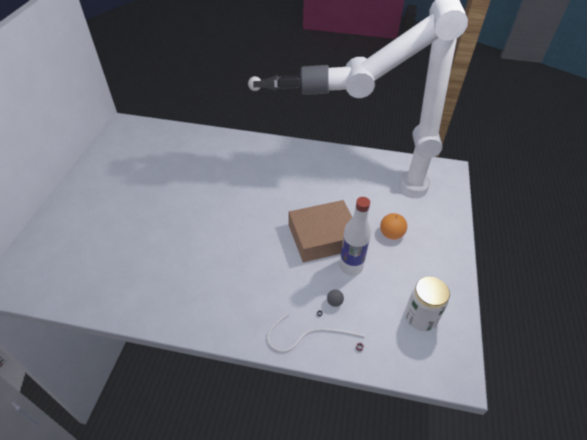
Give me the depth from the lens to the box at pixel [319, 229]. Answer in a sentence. In this image, the depth of the box at pixel [319, 229] is roughly 1.116 m.
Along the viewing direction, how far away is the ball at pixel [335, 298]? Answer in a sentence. The ball at pixel [335, 298] lies at roughly 1.011 m from the camera.
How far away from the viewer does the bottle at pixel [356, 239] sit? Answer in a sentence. The camera sees the bottle at pixel [356, 239] at a depth of 0.992 m.
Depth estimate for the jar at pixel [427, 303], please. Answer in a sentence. The camera is separated from the jar at pixel [427, 303] by 0.921 m.
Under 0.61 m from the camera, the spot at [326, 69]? no
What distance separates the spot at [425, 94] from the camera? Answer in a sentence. The camera sees the spot at [425, 94] at a depth of 1.058 m.
